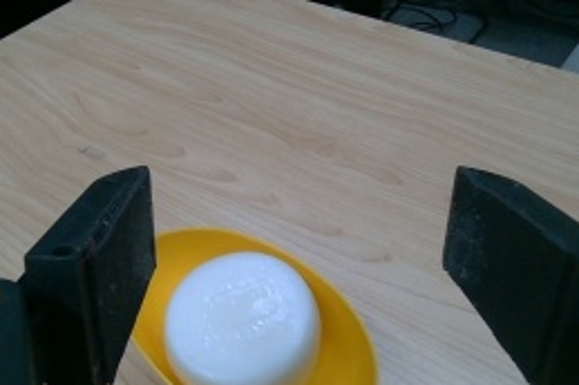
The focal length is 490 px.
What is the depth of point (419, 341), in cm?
24.6
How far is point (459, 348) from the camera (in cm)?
24.2
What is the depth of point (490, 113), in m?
0.357
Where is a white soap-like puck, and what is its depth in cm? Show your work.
Pixel: (242, 318)
Endpoints: (166, 333), (318, 333)
Apparent span = 318 − 166 = 152 px
True span ≈ 6.1 cm
Depth = focal length × true span / apparent span = 490 × 6.1 / 152 = 19.7 cm
